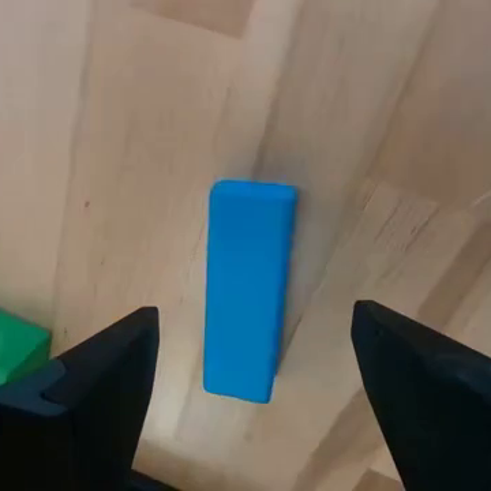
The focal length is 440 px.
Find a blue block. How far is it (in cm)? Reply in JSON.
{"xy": [251, 209], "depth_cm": 12.9}
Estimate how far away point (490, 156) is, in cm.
12.1
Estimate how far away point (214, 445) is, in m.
0.195
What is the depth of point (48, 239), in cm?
17.5
